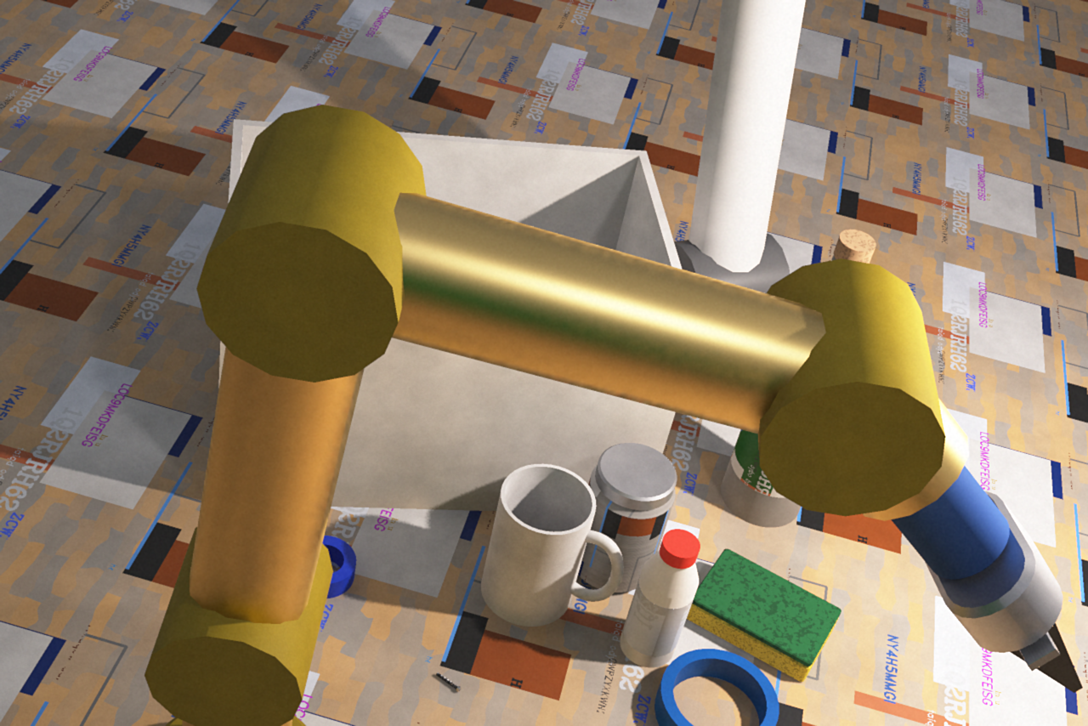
Is point (761,280) further back in the scene than the bottle at (661,600)?
=> yes
Is point (570,346) further back in the scene than the mug at (542,559)?
=> no
Is point (574,227) further back in the scene than point (512,396)?
=> yes
Is point (993,436) further back in the scene than point (955,625)?
=> yes
